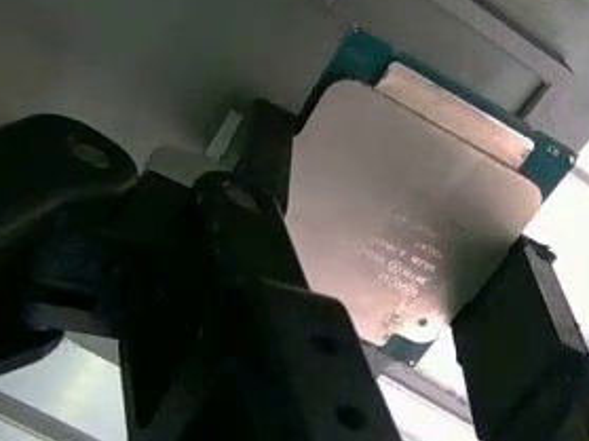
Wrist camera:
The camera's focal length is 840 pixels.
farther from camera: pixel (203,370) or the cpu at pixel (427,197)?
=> The cpu at pixel (427,197) lies farther out.
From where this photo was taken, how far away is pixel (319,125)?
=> Estimated at 13.4cm.
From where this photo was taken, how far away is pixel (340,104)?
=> Roughly 13.3cm from the viewpoint.
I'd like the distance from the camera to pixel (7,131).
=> Somewhere near 10.5cm.
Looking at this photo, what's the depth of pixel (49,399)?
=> Its depth is about 25.2cm.
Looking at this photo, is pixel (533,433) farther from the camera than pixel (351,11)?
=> no
